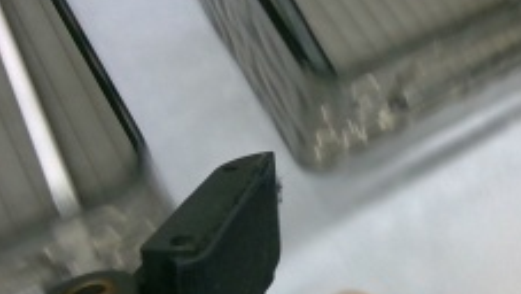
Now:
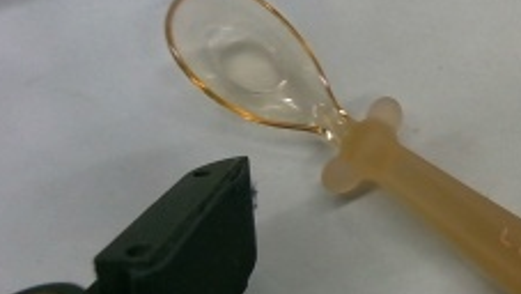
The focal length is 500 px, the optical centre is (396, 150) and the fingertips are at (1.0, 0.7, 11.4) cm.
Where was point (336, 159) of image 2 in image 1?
out of view
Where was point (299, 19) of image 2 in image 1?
out of view
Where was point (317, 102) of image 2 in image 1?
out of view
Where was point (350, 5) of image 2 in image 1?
[419, 277]
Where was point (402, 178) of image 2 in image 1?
out of view
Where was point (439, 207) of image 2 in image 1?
out of view
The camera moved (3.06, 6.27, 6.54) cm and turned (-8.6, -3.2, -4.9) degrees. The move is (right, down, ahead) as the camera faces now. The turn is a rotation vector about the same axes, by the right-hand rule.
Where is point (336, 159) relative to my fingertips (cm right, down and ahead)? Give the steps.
Same point in image 1: out of view, so can't triangulate
Depth by eye ≈ 12.2 cm
Right of the camera = (x - centre x) · depth / focal length = (336 - 396) · 12.2 / 500 = -1.5 cm
Down from the camera = (y - centre y) · depth / focal length = (159 - 150) · 12.2 / 500 = 0.2 cm
Offset = (right, down, depth) - fingertips = (-1.5, 0.2, 12.2) - (1.0, 0.7, 11.4) = (-2.5, -0.5, 0.8) cm
Between the fingers? maybe
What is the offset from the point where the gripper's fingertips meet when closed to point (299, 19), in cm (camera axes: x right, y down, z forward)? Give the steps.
Same point in image 1: out of view, so can't triangulate
Depth by eye ≈ 13.7 cm
Right of the camera = (x - centre x) · depth / focal length = (299 - 396) · 13.7 / 500 = -2.7 cm
Down from the camera = (y - centre y) · depth / focal length = (19 - 150) · 13.7 / 500 = -3.6 cm
Offset = (right, down, depth) - fingertips = (-2.7, -3.6, 13.7) - (1.0, 0.7, 11.4) = (-3.7, -4.3, 2.3) cm
Between the fingers? no
